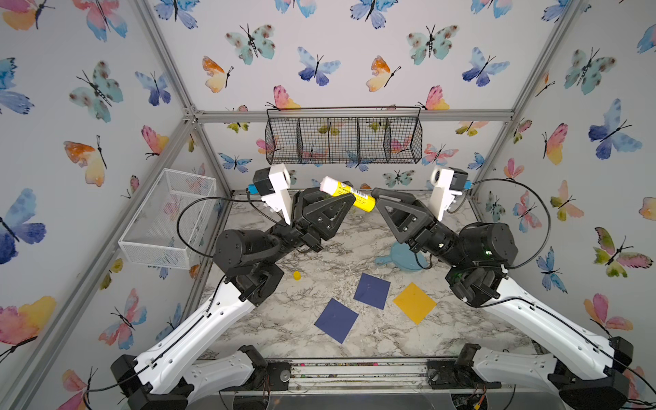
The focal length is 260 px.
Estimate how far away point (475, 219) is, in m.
1.144
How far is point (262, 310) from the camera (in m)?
0.884
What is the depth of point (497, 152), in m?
1.065
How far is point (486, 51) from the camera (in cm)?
82.0
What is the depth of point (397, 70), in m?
0.861
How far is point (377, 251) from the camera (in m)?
1.032
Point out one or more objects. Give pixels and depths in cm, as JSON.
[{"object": "left navy envelope", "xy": [336, 319], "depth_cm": 86.8}]
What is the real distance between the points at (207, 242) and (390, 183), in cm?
87.0
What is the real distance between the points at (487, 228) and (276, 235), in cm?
33.5
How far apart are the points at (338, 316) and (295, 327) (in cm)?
14.7
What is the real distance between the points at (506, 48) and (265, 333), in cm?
119.1
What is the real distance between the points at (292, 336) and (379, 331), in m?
0.280
